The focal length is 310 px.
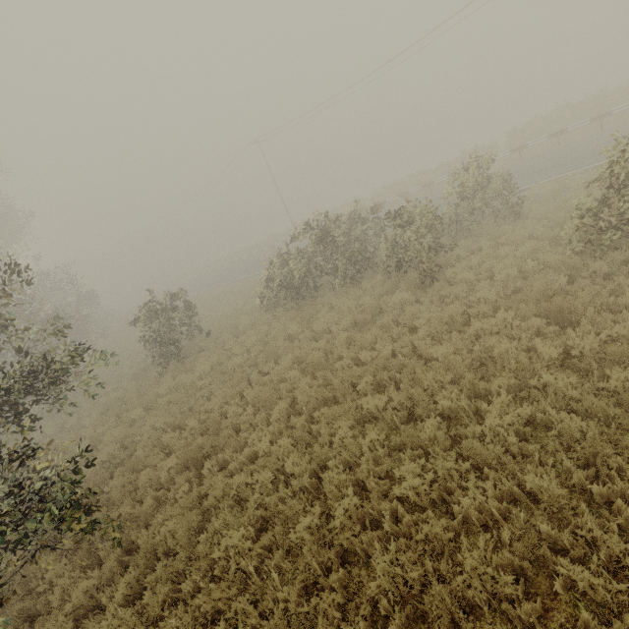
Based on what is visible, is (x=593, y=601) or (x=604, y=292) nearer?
(x=593, y=601)

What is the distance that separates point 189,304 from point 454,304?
12.9 m

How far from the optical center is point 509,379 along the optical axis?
230 inches

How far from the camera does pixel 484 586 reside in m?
3.74

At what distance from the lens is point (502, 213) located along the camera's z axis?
1288 cm

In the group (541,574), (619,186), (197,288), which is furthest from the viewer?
(197,288)

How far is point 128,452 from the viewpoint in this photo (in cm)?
1004

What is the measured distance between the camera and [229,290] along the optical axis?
87.7 ft

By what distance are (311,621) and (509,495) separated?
318 cm

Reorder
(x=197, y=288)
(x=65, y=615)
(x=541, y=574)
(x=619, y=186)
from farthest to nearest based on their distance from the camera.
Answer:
(x=197, y=288), (x=619, y=186), (x=65, y=615), (x=541, y=574)

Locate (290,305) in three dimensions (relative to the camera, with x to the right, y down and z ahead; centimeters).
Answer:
(-114, -44, 1488)

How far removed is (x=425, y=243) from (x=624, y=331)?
5.97 metres

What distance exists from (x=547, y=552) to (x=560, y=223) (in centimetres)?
1025

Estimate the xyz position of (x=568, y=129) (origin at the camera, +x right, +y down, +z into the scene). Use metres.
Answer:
(15.32, -11.17, 18.97)

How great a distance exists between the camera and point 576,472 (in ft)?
13.3

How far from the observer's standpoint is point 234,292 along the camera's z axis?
2628 cm

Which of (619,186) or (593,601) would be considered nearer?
(593,601)

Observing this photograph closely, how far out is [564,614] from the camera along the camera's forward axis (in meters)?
3.27

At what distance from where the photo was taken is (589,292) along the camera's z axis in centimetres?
695

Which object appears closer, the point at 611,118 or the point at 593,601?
the point at 593,601

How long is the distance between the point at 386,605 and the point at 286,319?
11.6 metres

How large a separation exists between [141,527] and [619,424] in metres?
9.06

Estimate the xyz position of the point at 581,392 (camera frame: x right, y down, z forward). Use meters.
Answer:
(4.23, 1.24, 4.99)
